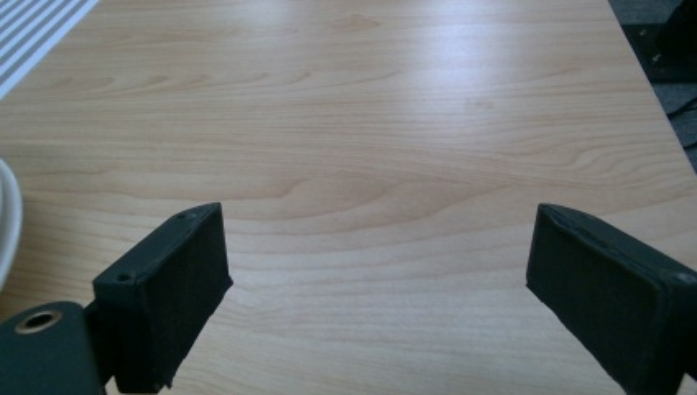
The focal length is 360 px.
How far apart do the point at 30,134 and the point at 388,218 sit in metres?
0.27

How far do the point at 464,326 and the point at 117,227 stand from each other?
191mm

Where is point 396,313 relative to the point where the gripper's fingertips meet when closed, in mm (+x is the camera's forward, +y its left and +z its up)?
(43, -13, -44)

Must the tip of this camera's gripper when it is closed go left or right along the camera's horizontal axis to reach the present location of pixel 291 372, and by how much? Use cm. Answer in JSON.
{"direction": "left", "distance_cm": 3.2}

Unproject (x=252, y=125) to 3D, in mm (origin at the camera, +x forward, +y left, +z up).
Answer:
(235, 63, 47)

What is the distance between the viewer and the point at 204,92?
0.26m

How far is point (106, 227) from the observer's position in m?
0.20

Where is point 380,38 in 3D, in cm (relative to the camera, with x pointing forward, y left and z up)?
(27.0, -2.5, 12.0)

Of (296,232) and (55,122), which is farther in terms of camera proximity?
(55,122)

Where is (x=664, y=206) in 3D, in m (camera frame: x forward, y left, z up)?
(0.167, -0.149, -0.004)

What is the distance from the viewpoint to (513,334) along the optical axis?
0.475 feet

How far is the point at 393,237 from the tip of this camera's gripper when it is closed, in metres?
0.07

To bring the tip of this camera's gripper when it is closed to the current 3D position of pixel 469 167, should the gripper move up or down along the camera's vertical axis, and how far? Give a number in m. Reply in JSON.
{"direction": "up", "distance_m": 0.023}

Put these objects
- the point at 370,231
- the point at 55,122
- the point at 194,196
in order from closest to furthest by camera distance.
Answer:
the point at 370,231 → the point at 194,196 → the point at 55,122

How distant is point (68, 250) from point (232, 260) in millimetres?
99

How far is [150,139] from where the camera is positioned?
9.49 inches

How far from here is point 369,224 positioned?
18.2 cm

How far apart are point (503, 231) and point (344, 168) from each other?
0.295 ft

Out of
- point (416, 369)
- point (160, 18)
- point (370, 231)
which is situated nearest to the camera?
point (416, 369)

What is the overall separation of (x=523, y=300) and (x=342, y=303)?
7.8cm

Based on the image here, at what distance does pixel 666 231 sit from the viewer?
0.16 m

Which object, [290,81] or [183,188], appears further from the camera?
[290,81]

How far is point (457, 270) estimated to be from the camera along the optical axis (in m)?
0.16

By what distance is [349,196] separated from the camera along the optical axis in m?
0.19

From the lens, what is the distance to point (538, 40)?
24.6 cm

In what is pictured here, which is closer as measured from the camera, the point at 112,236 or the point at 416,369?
the point at 416,369

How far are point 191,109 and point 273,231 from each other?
0.416 ft
